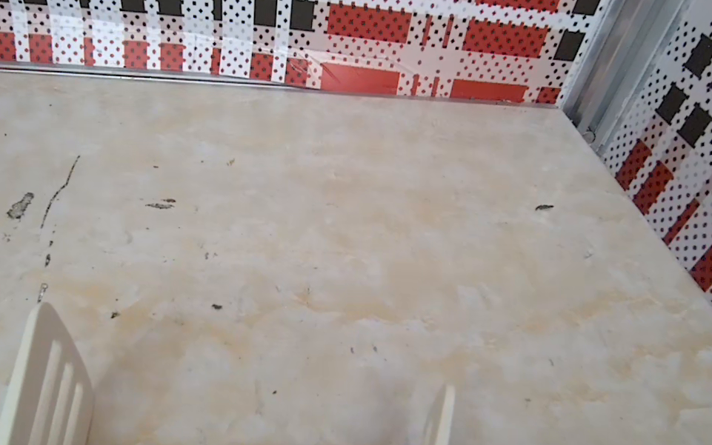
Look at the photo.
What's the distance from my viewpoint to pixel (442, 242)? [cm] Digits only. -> 29.3
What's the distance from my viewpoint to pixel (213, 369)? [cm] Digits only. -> 20.2
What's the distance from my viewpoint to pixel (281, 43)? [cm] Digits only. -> 44.1
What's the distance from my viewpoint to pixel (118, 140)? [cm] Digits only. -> 31.4
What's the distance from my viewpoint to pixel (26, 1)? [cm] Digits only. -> 39.6
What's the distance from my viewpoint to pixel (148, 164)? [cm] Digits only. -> 30.0
